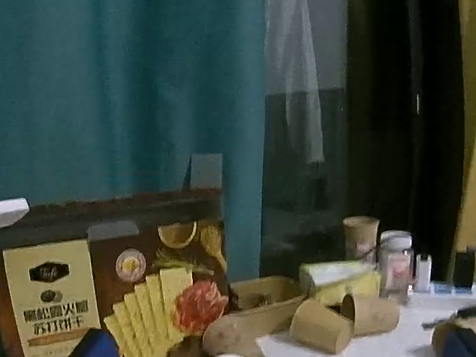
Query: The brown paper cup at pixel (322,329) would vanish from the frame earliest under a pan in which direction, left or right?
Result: Left
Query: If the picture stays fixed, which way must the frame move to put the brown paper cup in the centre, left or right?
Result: Right
